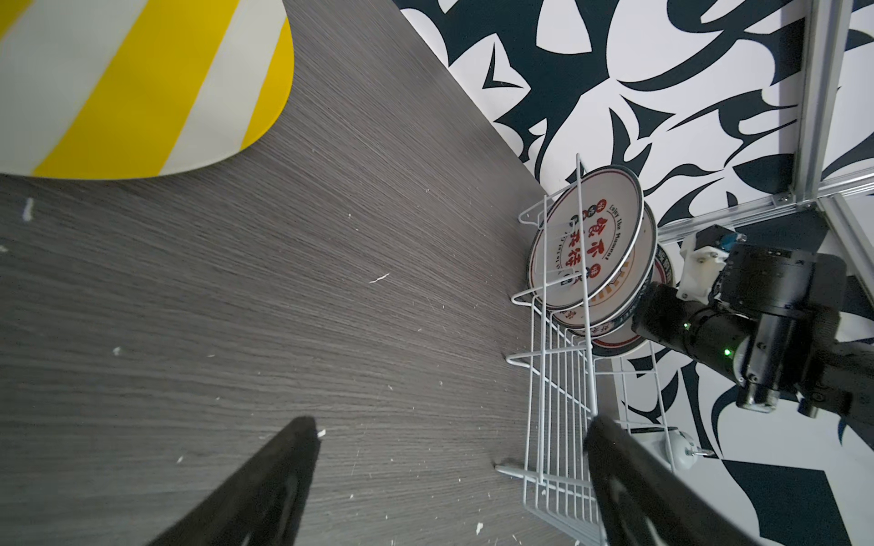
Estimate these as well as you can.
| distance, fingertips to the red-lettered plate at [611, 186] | 41.1 centimeters |
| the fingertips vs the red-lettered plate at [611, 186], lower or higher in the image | lower |
